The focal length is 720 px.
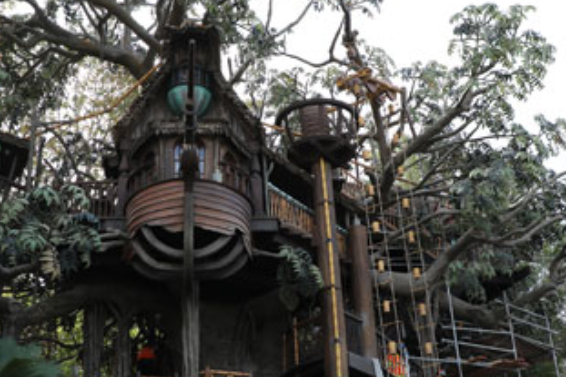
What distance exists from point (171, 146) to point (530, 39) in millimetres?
9501

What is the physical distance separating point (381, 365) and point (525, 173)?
21.0 ft

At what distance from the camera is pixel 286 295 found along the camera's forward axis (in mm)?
16417

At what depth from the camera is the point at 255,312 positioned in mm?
18124

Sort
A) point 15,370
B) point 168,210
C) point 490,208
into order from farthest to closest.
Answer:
point 490,208, point 168,210, point 15,370

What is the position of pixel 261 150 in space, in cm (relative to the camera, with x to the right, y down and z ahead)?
(-55, -96, 1824)

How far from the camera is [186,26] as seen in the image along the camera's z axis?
56.1ft

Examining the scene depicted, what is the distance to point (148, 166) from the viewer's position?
17.1m

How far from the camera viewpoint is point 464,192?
18.7 m

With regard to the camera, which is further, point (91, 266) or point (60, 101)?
point (60, 101)

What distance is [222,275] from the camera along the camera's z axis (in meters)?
15.6

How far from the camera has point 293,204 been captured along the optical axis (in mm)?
18420

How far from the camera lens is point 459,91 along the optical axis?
63.0ft

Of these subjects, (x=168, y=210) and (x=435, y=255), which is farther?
(x=435, y=255)

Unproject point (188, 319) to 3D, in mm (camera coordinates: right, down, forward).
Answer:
(-2032, 2820, 15278)

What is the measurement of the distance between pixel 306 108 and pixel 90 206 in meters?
6.01

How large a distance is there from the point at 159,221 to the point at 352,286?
222 inches

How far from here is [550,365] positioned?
30.8 metres

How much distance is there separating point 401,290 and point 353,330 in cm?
321

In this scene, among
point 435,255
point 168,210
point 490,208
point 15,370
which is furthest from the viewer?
point 435,255

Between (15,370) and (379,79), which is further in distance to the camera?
(379,79)

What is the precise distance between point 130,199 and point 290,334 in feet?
17.5

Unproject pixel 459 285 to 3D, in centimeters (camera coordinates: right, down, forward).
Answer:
(547, 299, 2208)
